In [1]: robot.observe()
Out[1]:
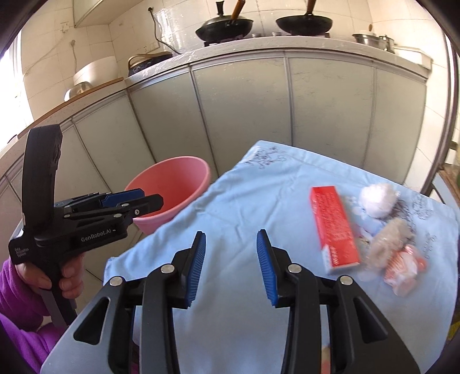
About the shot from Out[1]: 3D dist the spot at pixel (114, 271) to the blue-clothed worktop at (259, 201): 0.268m.
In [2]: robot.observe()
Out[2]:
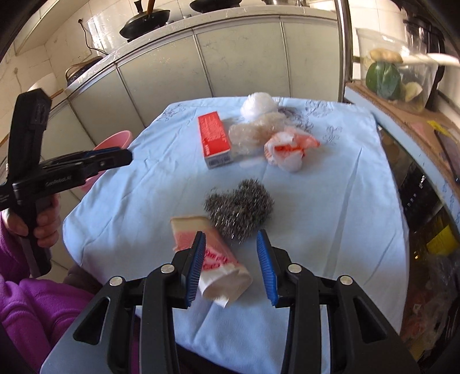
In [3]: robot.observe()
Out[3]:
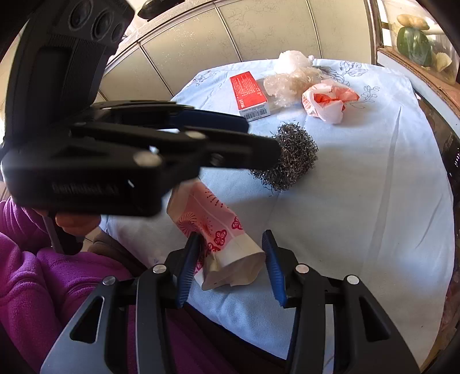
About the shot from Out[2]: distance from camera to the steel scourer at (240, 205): 0.154m.
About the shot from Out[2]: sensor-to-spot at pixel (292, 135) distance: 0.206m.
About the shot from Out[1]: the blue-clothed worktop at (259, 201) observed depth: 0.297m.
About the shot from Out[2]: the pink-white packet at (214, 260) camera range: 0.135m.
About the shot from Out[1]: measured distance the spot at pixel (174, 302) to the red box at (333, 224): 0.217m.
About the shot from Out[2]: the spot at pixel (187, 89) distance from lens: 0.732m.
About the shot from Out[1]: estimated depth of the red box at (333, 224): 0.206m.
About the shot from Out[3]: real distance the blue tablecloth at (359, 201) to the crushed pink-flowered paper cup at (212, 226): 0.121m.
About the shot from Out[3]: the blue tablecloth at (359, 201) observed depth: 0.119m.
